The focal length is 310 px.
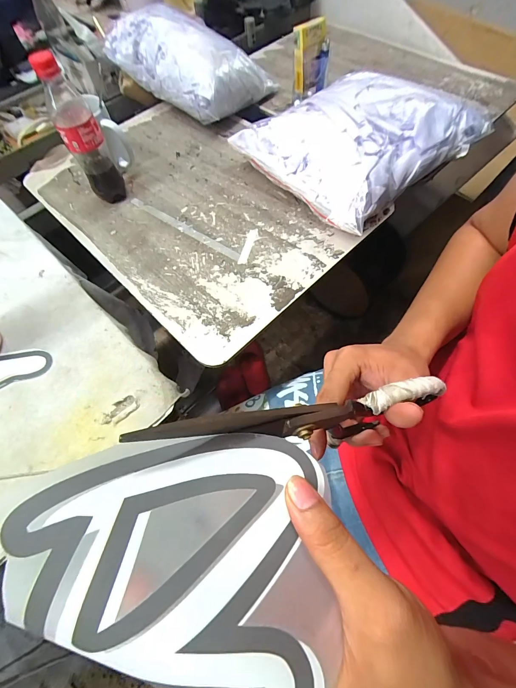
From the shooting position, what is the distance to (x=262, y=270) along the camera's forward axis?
458mm

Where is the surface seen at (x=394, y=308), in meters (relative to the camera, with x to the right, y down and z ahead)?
(0.544, -0.143, 1.245)

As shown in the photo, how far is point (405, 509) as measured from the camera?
36.0 centimetres

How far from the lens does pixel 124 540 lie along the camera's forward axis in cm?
12.2

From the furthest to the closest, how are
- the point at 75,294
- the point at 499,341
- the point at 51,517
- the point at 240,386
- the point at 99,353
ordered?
the point at 240,386, the point at 75,294, the point at 99,353, the point at 499,341, the point at 51,517

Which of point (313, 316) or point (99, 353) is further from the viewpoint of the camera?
point (313, 316)

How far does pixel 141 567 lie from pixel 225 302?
1.136 ft

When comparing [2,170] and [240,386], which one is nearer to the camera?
[2,170]

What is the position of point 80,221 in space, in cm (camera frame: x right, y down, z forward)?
(-29.7, -20.6, 52.4)

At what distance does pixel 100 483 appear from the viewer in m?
0.130

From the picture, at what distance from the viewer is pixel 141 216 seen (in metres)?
0.523

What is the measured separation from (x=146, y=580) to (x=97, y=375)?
0.327m

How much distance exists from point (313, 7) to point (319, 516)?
1227 mm

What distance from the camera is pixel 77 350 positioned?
0.413 meters

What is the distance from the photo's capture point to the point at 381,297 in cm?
122.2

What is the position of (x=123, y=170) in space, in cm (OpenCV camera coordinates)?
(-24.6, -31.5, 56.9)

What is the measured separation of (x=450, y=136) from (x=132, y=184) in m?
0.540

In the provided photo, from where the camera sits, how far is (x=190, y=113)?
24.36 inches

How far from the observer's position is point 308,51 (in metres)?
0.577

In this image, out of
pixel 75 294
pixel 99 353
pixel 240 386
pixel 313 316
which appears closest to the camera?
pixel 99 353

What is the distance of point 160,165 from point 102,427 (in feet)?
1.573

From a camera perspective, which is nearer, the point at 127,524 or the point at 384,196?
the point at 127,524
